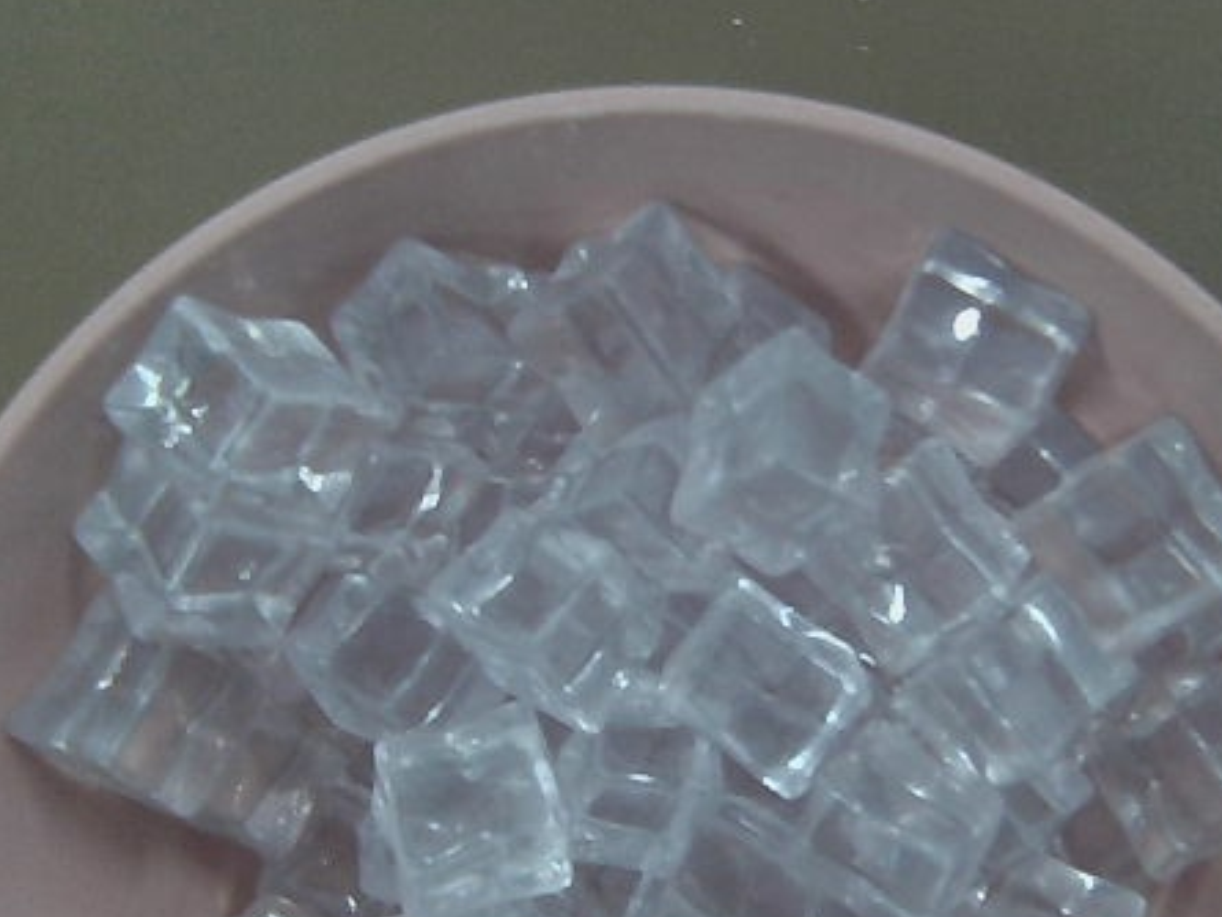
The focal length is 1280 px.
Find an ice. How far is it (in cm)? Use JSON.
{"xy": [976, 344], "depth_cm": 17.3}
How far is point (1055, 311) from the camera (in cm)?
16.8
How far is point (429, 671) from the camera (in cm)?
19.2
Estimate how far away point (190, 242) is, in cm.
15.6
